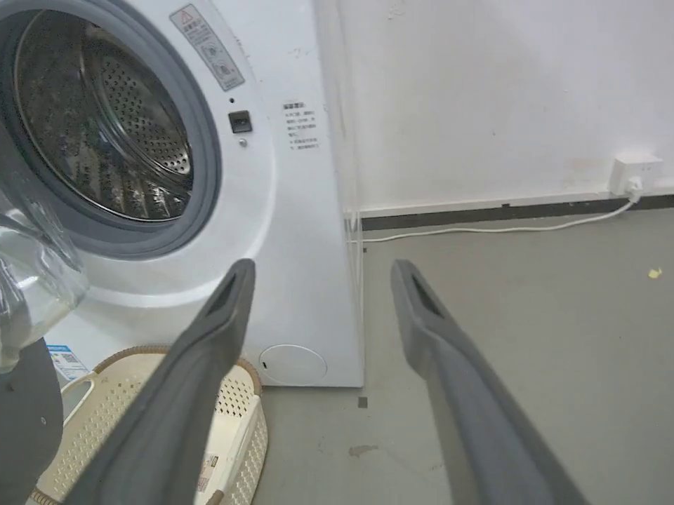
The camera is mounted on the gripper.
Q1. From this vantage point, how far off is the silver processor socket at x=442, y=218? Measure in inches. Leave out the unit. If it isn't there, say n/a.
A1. n/a

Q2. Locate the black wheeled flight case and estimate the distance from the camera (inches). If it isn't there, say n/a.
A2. n/a

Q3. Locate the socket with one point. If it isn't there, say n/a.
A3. x=636, y=172

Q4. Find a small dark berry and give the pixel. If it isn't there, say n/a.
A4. n/a

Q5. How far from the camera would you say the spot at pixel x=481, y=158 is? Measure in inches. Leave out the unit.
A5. 34.8

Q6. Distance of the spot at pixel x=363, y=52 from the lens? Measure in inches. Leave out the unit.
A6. 30.2

